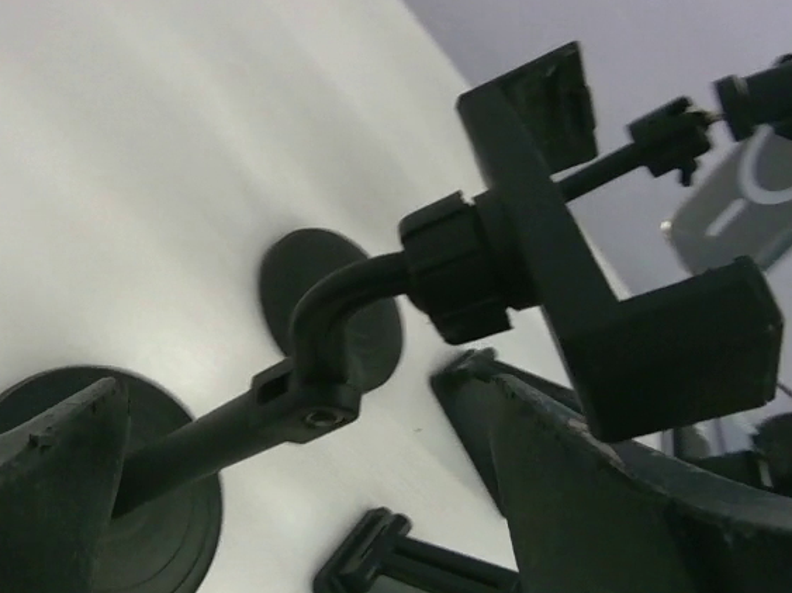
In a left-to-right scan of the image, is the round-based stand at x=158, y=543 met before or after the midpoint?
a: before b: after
a
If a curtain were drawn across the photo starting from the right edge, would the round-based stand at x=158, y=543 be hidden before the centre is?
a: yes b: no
b
